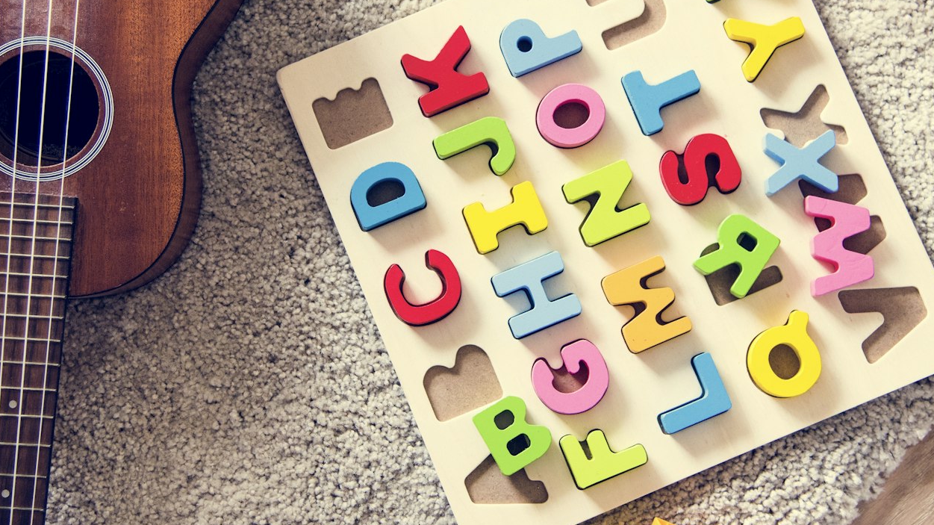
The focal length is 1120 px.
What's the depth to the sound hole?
roughly 0.541m
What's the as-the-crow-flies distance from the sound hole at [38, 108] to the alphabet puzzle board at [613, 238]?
roughly 0.293m
